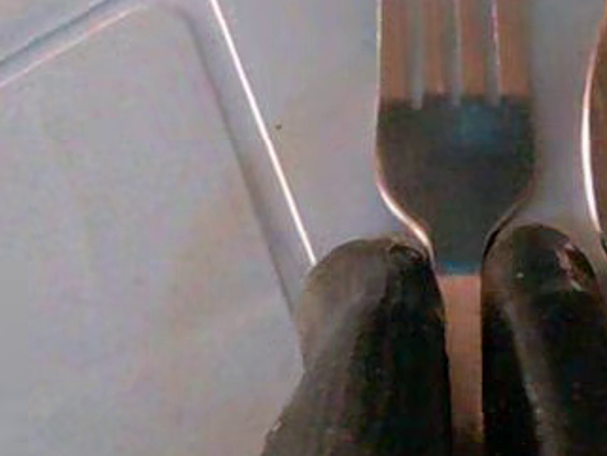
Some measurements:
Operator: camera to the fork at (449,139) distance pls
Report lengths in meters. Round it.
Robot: 0.10 meters.
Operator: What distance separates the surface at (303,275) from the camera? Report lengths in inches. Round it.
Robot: 4 inches.
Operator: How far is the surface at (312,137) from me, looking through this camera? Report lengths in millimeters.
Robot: 115 millimeters.
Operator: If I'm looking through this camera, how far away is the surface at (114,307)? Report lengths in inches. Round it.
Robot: 4 inches.
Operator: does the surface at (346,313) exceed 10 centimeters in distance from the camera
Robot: Nope.
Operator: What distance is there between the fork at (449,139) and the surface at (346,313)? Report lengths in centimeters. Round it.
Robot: 4 centimeters.
